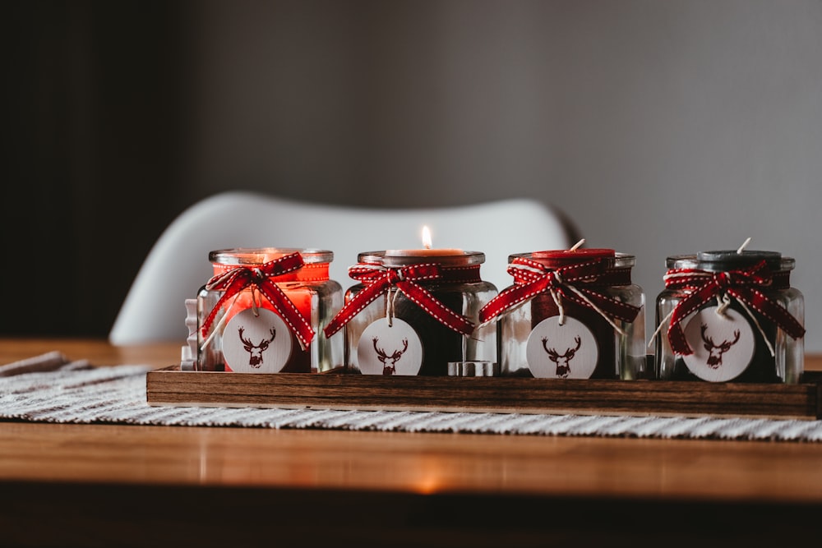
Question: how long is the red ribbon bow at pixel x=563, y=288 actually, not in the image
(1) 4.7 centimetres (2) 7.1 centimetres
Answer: 2

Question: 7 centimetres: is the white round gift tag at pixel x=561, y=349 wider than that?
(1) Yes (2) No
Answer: 2

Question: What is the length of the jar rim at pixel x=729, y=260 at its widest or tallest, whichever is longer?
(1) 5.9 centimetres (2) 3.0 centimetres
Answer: 1

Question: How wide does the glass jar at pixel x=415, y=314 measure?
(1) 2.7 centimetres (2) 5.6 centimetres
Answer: 2

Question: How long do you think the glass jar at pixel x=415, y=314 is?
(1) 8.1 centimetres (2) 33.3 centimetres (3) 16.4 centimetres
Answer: 1

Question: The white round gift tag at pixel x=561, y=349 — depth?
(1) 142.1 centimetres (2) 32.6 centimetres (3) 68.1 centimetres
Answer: 3

